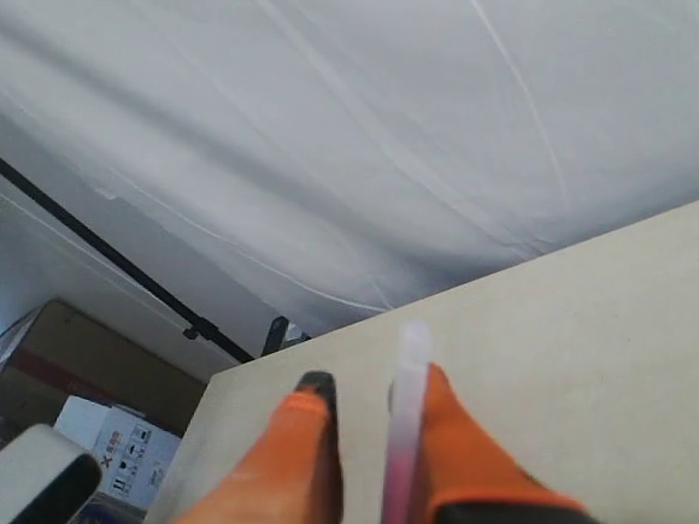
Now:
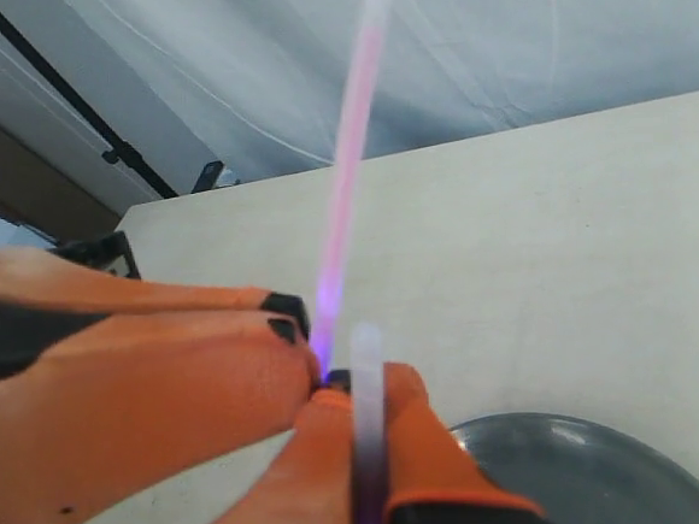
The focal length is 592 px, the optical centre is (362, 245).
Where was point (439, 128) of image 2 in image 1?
[475, 266]
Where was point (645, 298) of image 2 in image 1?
[689, 405]
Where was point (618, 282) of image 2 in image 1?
[662, 393]
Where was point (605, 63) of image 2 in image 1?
[607, 193]
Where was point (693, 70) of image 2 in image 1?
[688, 187]
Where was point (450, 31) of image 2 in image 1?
[466, 189]
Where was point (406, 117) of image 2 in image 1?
[444, 261]
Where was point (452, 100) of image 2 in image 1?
[481, 242]
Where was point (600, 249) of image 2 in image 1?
[640, 363]
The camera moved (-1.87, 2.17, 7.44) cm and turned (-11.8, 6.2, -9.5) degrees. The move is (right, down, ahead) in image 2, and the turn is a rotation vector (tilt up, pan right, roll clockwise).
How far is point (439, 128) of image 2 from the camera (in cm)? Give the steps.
In image 1: (475, 266)
Lens distortion: small
Corrected for the turn = (475, 266) rotated by (11.8, -6.2, 9.5) degrees = (416, 157)
Shift in y = 157 - 128 = 29 px
Pixels from centre = 157 - 245 = -88 px
Depth = (focal length * move down - pixels from centre * move ahead) / shift = (592 * 2.17 - (-88) * 7.44) / 29 = (1284.64 - (-654.72)) / 29 = 1939.36 / 29 = 66.9 cm
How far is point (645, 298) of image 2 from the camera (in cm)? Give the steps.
In image 1: (689, 405)
Lens distortion: small
Corrected for the turn = (689, 405) rotated by (11.8, -6.2, 9.5) degrees = (581, 317)
Shift in x = 581 - 645 = -64 px
Pixels from centre = 581 - 362 = 219 px
Depth = (focal length * move right - pixels from centre * move ahead) / shift = (592 * (-1.87) - 219 * 7.44) / (-64) = (-1107.04 - 1629.36) / (-64) = -2736.4 / (-64) = 42.8 cm
